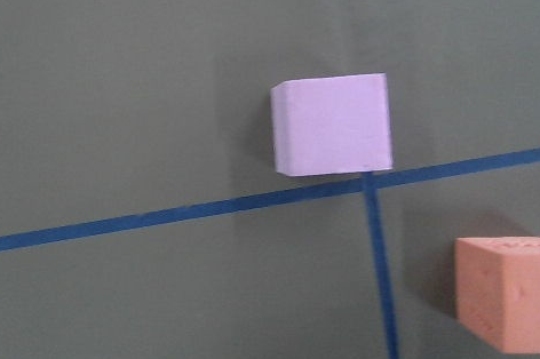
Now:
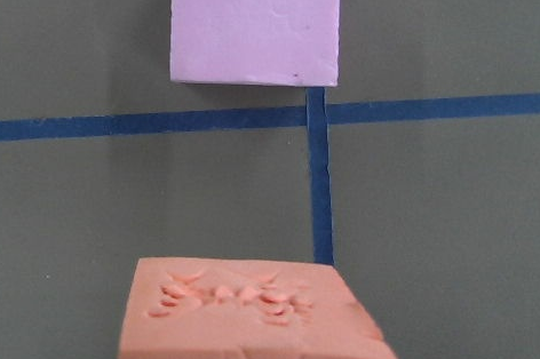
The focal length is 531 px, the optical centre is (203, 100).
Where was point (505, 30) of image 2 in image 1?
[481, 115]
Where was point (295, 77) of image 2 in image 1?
[365, 166]
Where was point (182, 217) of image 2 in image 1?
[289, 262]
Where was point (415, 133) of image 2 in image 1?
[434, 188]
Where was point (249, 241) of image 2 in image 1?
[336, 274]
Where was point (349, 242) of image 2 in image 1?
[401, 266]
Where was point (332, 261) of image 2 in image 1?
[392, 280]
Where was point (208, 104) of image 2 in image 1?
[298, 184]
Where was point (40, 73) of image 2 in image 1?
[184, 175]
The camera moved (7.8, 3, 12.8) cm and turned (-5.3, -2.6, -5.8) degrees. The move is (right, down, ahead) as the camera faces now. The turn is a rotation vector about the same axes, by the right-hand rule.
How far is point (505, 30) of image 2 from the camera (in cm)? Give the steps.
Match in image 1: (481, 115)
Lens distortion: small
Corrected for the turn = (481, 115) rotated by (5.3, 2.6, 5.8) degrees = (512, 96)
Shift in y = 96 - 30 = 66 px
Pixels from centre = 96 - 100 = -4 px
Depth = (focal length · move down - pixels from centre · move ahead) / shift = (531 · 3 - (-4) · 12.8) / 66 = (1593 - (-51.2)) / 66 = 1644.2 / 66 = 24.9 cm
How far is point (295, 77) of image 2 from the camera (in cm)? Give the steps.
Match in image 1: (365, 166)
Lens distortion: small
Corrected for the turn = (365, 166) rotated by (5.3, 2.6, 5.8) degrees = (385, 135)
Shift in x = 385 - 295 = 90 px
Pixels from centre = 385 - 203 = 182 px
Depth = (focal length · move right - pixels from centre · move ahead) / shift = (531 · 7.8 - 182 · 12.8) / 90 = (4141.8 - 2329.6) / 90 = 1812.2 / 90 = 20.1 cm
